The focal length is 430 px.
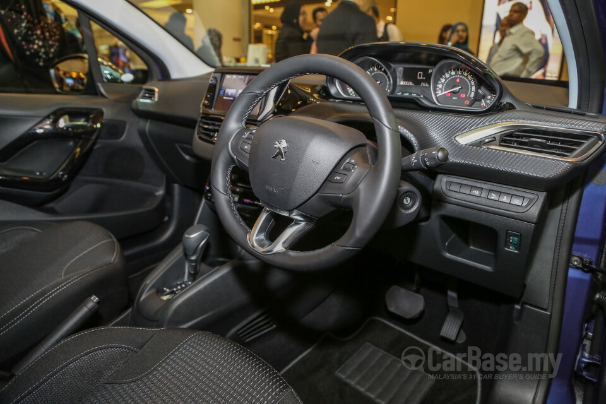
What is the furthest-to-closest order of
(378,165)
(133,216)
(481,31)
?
(481,31)
(133,216)
(378,165)

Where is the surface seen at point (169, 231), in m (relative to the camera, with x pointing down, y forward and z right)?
(0.16, 2.41, -0.75)

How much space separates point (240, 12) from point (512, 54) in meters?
3.35

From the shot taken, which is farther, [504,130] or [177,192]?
[177,192]

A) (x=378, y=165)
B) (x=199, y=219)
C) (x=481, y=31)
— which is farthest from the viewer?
(x=481, y=31)

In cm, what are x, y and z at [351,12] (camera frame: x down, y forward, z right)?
(-97, 221, 25)

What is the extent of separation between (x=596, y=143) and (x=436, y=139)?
1.19ft

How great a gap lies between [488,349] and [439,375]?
0.21 m

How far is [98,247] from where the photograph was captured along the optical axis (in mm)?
1475

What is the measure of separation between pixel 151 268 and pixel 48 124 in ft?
2.89

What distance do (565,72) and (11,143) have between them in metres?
2.34

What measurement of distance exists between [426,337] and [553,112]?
1110 millimetres

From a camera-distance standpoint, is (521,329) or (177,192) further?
(177,192)

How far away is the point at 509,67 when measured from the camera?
2.07 m

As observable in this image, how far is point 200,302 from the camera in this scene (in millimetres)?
1416

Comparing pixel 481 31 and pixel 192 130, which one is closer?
pixel 192 130

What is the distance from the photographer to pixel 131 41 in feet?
6.88

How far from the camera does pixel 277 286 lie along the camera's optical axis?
1500 millimetres

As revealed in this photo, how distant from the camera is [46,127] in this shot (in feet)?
6.97

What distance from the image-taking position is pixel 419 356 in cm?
176

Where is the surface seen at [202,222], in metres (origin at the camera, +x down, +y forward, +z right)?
(0.09, 1.85, -0.43)

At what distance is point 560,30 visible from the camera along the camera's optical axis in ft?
3.45

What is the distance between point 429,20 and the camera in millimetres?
4902
